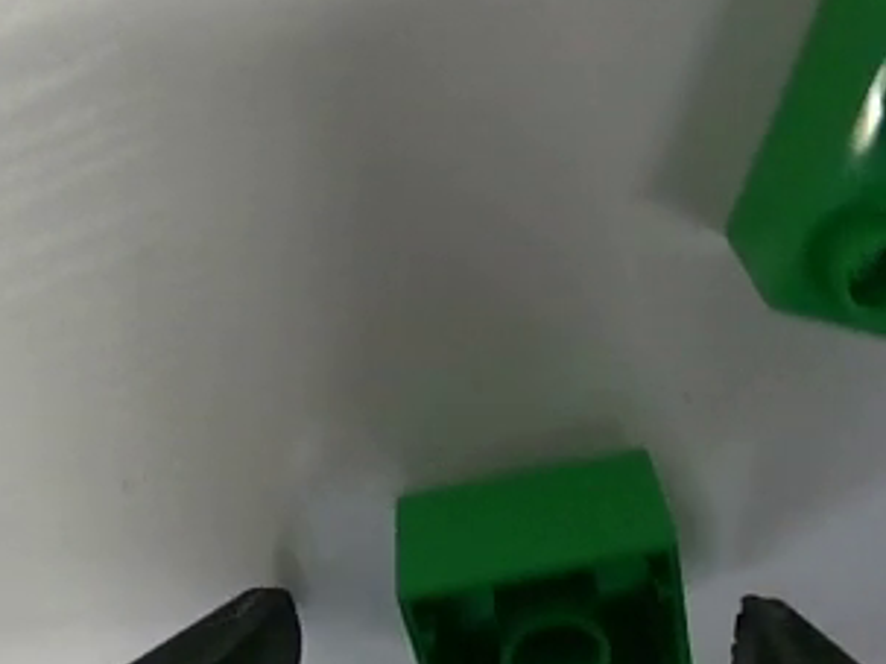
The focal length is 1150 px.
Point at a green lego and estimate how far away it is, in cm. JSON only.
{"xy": [536, 574], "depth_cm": 12.8}
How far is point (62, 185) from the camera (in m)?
0.118
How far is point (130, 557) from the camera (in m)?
0.147
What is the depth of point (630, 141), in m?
0.122
